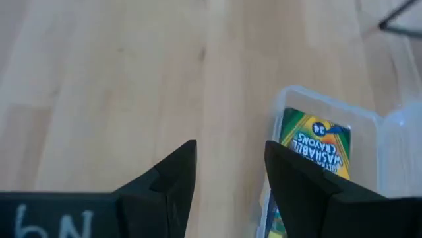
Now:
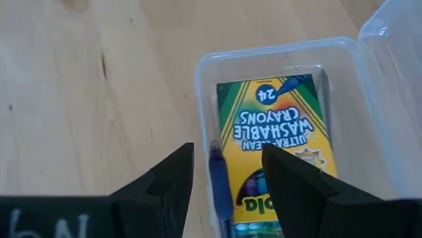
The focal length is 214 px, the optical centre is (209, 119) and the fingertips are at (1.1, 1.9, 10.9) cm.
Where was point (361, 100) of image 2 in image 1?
[374, 161]
